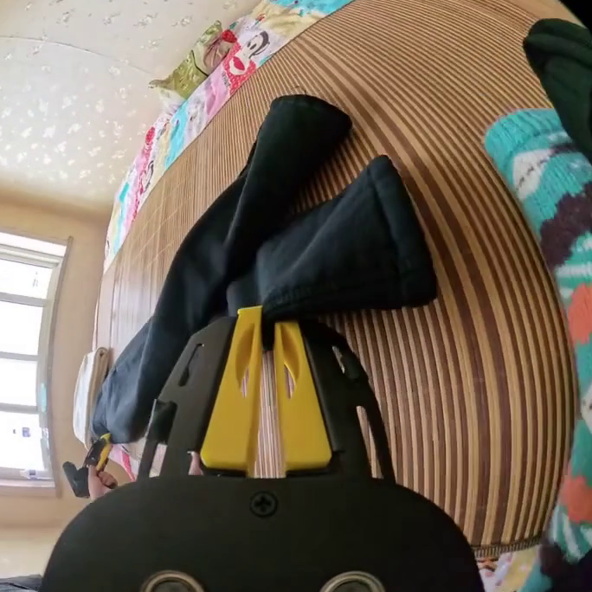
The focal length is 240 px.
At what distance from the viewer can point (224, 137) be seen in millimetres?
470

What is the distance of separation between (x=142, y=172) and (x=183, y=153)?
0.58 metres

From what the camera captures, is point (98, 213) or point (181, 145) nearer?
point (181, 145)

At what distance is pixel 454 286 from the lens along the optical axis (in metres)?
0.17

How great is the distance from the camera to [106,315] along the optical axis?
2.960ft

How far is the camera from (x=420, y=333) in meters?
0.18

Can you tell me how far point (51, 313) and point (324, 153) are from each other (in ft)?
6.81

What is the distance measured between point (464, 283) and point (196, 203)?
0.51 meters

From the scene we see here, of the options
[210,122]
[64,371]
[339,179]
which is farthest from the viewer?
[64,371]

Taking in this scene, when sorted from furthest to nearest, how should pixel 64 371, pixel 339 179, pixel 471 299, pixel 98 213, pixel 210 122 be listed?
pixel 98 213 → pixel 64 371 → pixel 210 122 → pixel 339 179 → pixel 471 299

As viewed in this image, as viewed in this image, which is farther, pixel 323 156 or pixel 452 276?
pixel 323 156

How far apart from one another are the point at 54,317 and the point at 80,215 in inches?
36.36

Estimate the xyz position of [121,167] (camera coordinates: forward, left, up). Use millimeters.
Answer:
(1303, 1201, 958)

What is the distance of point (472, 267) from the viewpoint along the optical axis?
6.25 inches

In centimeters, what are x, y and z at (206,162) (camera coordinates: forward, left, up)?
(50.1, 20.2, 32.2)

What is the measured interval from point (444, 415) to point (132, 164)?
1931 mm

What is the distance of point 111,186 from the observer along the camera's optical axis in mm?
1410

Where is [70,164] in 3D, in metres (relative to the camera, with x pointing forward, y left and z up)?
(1.089, 1.546, 0.997)

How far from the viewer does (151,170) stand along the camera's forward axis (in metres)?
0.86

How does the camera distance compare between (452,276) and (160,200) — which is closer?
(452,276)

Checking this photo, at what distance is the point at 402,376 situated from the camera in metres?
0.18

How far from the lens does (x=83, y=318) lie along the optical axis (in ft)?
4.49

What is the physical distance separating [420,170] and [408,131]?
0.05 m
